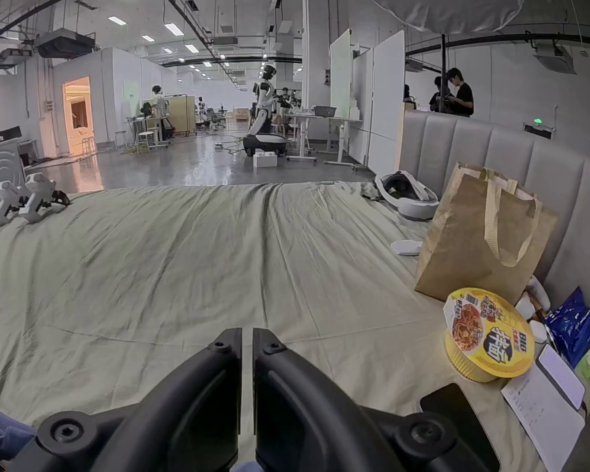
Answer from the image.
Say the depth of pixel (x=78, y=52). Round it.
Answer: 3.6 m
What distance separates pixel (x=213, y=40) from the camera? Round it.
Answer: 5.5 m
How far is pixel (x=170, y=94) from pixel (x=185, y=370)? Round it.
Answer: 7.6 m
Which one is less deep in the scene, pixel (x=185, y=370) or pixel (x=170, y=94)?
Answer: Pixel (x=185, y=370)
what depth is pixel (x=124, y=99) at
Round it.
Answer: 5.1 m
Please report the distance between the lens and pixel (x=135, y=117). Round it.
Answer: 5.0 m
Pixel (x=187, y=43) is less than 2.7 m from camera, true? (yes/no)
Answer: No
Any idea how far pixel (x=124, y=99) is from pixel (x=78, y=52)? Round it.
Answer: 2.0 m
